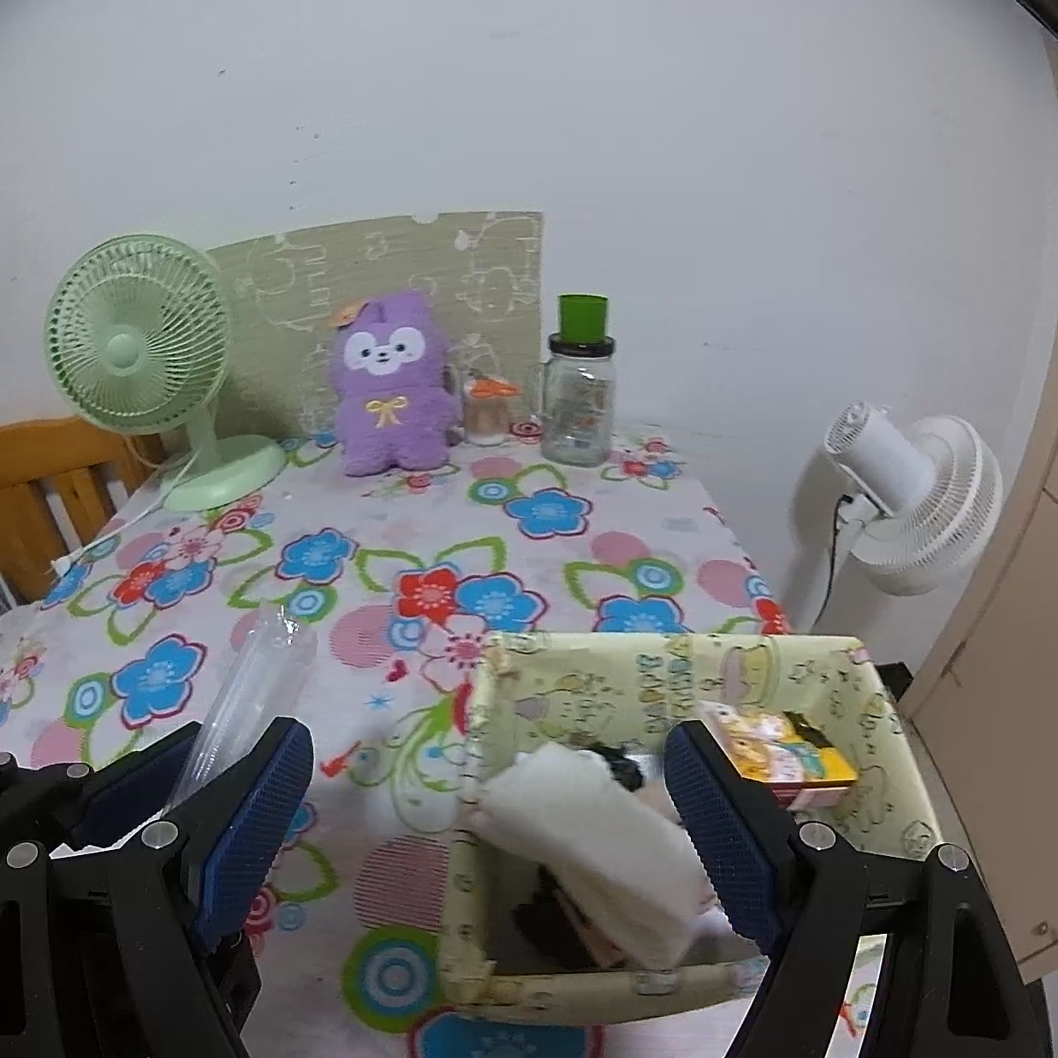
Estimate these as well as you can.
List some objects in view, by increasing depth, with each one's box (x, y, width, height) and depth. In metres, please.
white cloth: [473, 743, 237, 226], 0.151 m
yellow fabric storage box: [438, 633, 504, 392], 0.244 m
green desk fan: [45, 235, 240, 276], 0.369 m
glass jar with green lid: [539, 294, 77, 173], 0.519 m
purple plush toy: [330, 290, 129, 186], 0.536 m
small jar with orange lid: [462, 377, 58, 69], 0.584 m

